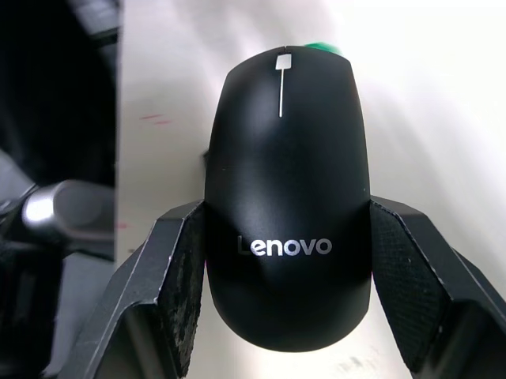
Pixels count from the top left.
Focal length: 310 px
Question: how wide the glossy black mouse cover near (288, 228) is? A rough figure will do. Answer in a sentence.
Answer: To fit around the glossy black mouse cover near (288, 228), the fingers should spread 2 inches.

Question: At what distance from the camera does the glossy black mouse cover near (288, 228) appear? A rough figure will do. Answer in a sentence.
Answer: The depth of the glossy black mouse cover near (288, 228) is 3 inches.

Question: Can u tell how long the glossy black mouse cover near (288, 228) is
A rough figure will do. Answer in a sentence.
Answer: The longest visible dimension of the glossy black mouse cover near (288, 228) is 4 inches.

